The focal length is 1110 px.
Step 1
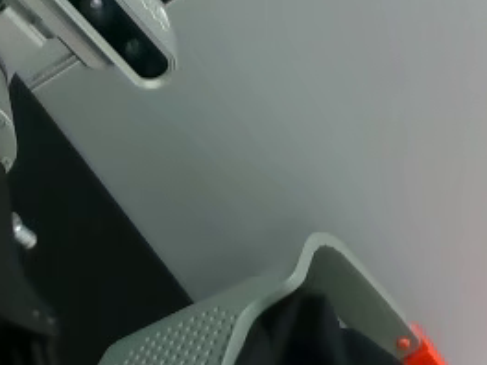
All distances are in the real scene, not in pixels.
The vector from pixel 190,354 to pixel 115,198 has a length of 23.5 centimetres.
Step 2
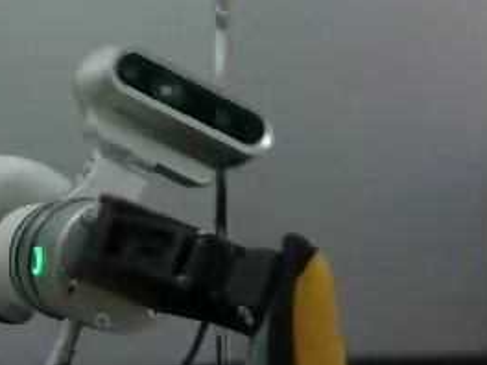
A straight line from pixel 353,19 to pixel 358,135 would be 8.4 centimetres long.
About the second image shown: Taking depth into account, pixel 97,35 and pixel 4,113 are 8.5 centimetres apart.
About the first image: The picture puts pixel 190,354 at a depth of 70.8 centimetres.
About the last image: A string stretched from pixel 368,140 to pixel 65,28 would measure 22.9 centimetres.
